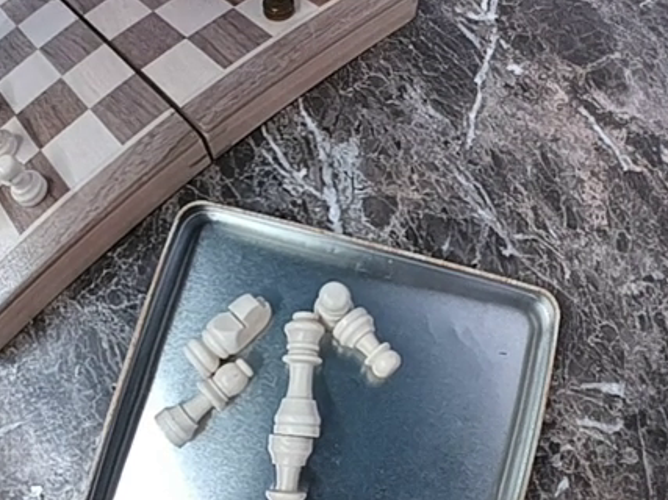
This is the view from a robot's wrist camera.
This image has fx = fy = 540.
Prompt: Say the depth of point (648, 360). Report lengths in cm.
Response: around 21.7 cm

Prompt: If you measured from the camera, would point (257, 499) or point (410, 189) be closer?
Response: point (257, 499)

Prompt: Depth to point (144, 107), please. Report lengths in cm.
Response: around 22.7 cm

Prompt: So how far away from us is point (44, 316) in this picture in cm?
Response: around 21.8 cm

